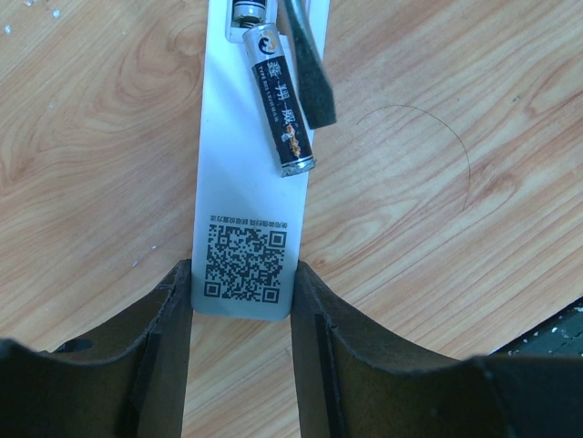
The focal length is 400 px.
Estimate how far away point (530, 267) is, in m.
0.149
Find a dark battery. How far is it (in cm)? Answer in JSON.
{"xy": [262, 36], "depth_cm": 11.4}
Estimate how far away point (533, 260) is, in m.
0.149
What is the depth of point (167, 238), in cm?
15.0
